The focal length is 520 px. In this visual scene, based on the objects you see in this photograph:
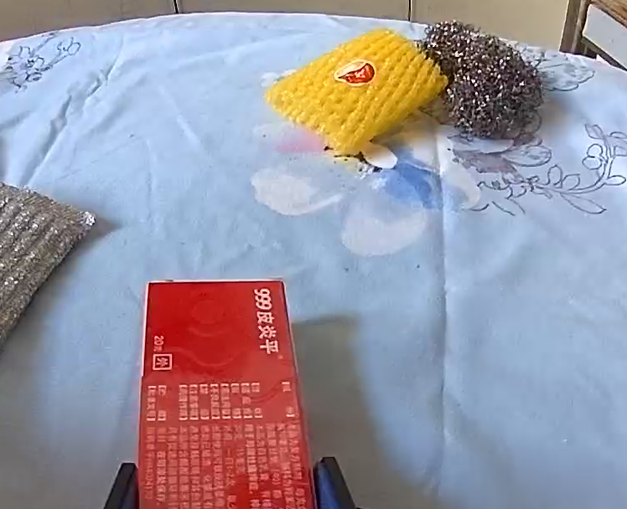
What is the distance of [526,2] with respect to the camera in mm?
855

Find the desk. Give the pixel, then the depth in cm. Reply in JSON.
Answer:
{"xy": [520, 393], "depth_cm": 14.9}

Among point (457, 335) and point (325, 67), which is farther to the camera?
point (325, 67)

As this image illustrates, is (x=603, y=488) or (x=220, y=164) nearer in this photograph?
(x=603, y=488)

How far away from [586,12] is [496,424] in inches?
16.67

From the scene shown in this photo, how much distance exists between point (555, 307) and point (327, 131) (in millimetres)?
123

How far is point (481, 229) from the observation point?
0.660 ft

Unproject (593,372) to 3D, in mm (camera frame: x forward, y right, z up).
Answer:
(154, 97, -35)

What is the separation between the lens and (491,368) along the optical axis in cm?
15.5

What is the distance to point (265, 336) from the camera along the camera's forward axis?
131 mm

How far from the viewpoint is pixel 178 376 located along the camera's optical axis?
0.394ft

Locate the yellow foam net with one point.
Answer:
[356, 92]

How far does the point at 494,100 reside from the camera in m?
0.235

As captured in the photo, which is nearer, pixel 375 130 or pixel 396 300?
pixel 396 300

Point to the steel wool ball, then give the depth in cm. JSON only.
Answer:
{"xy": [482, 79], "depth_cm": 23.4}

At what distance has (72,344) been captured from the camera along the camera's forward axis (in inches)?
6.28

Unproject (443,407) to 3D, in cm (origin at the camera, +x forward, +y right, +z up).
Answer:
(14.6, 4.0, -4.4)

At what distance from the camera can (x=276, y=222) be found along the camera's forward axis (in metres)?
0.202

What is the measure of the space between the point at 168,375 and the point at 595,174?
8.78 inches

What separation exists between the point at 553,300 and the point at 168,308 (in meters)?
0.135
